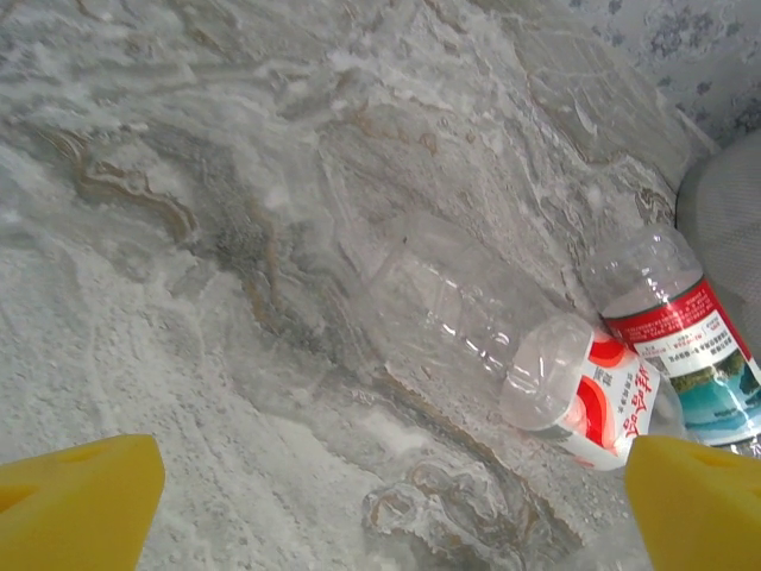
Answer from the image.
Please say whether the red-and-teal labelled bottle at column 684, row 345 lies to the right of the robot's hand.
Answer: yes
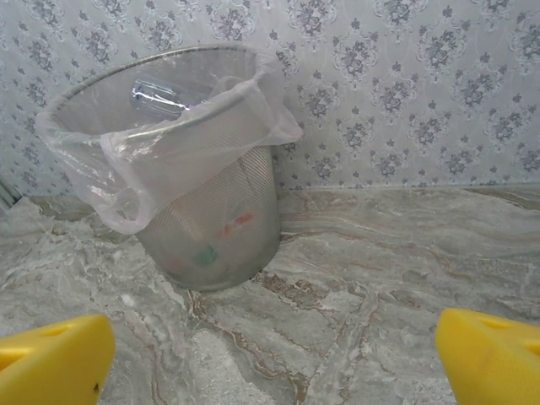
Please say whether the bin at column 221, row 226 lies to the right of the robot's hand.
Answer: no
